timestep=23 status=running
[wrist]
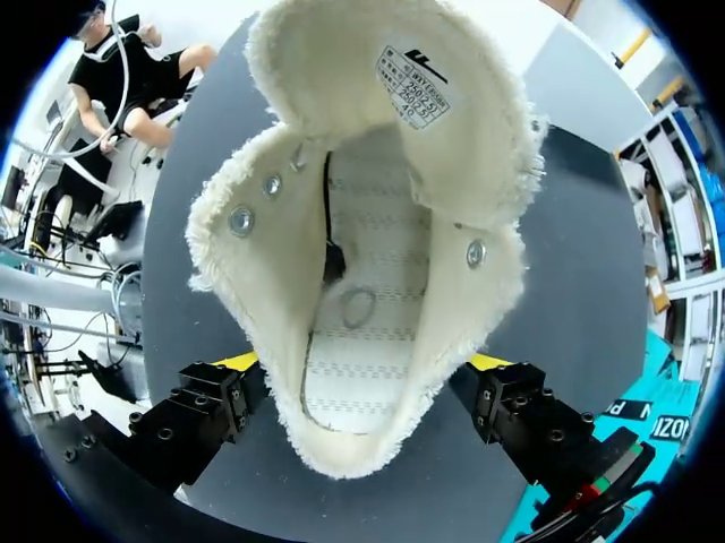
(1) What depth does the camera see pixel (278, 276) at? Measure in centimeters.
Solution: About 9.5 cm
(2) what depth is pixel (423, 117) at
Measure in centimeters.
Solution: About 6.9 cm
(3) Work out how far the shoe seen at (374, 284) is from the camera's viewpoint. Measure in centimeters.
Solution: About 14.9 cm
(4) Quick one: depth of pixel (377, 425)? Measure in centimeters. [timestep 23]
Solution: About 12.9 cm
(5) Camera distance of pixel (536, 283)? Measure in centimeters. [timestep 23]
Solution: About 16.3 cm
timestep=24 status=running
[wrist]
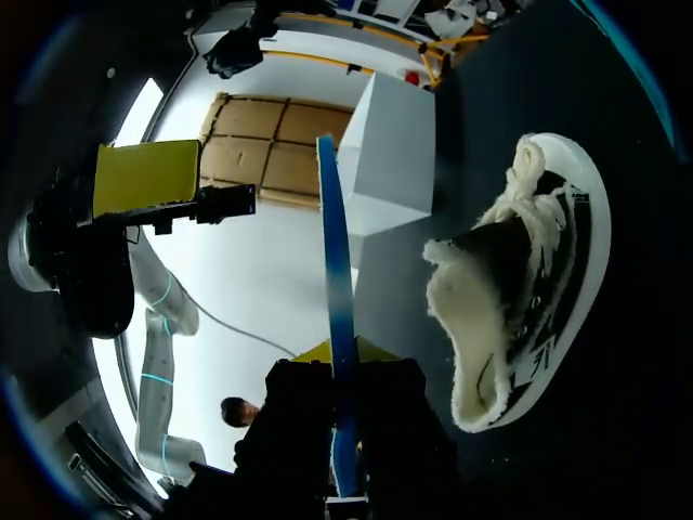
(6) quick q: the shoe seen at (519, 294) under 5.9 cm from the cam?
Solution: No
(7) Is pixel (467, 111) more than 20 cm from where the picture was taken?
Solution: Yes
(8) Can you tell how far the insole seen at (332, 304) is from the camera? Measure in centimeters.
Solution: About 8.3 cm
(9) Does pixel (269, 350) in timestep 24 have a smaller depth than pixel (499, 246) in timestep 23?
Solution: No
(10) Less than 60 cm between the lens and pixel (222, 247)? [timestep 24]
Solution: No
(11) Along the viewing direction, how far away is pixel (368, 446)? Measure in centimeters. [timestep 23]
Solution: About 11.0 cm
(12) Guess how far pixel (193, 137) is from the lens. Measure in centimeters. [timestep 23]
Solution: About 17.1 cm
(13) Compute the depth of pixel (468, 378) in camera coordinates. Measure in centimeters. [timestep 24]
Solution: About 15.9 cm
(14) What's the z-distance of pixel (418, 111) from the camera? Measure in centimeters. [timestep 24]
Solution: About 36.7 cm
